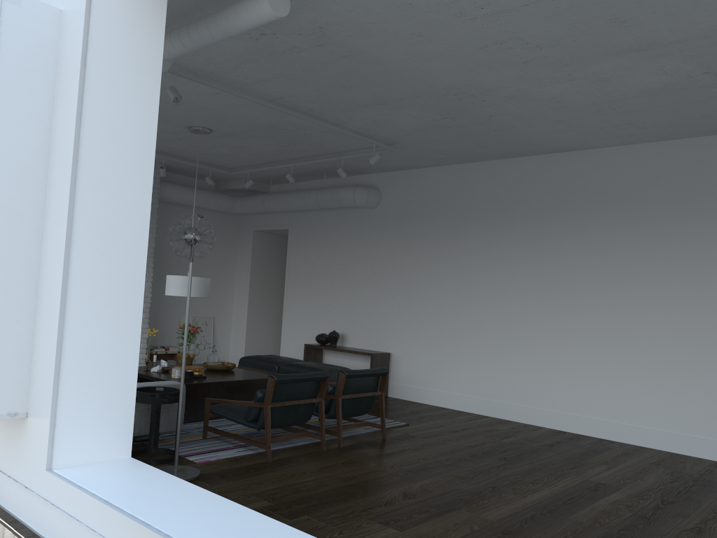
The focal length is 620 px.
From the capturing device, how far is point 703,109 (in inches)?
218

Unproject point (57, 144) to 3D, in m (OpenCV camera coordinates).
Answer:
(-1.72, -0.71, 3.55)

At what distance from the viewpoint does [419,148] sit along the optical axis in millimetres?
7560

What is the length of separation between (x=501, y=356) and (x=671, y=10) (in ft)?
15.4

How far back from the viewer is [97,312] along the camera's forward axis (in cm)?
263

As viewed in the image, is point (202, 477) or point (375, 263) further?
point (375, 263)

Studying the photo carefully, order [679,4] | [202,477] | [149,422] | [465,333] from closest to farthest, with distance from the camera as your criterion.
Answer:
[679,4]
[202,477]
[149,422]
[465,333]

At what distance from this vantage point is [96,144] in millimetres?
2614

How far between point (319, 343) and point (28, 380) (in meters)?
6.02

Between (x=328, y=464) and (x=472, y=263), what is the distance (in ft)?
12.6

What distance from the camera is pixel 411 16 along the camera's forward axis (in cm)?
408

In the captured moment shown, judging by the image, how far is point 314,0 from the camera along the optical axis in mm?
3939

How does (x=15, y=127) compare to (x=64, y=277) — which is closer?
(x=64, y=277)

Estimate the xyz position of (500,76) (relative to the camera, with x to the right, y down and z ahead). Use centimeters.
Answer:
(116, -156, 504)

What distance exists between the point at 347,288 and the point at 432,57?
5119mm

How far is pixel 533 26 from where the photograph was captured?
4107 millimetres

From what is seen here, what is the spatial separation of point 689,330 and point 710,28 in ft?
11.0

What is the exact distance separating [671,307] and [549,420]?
73.2 inches

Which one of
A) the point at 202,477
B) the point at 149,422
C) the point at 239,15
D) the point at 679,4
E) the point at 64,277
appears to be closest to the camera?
the point at 64,277

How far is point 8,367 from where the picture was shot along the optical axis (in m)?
3.45

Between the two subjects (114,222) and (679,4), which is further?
(679,4)

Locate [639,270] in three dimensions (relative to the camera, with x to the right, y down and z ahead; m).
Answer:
(3.01, 0.02, 6.65)

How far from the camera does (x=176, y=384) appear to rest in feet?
17.3
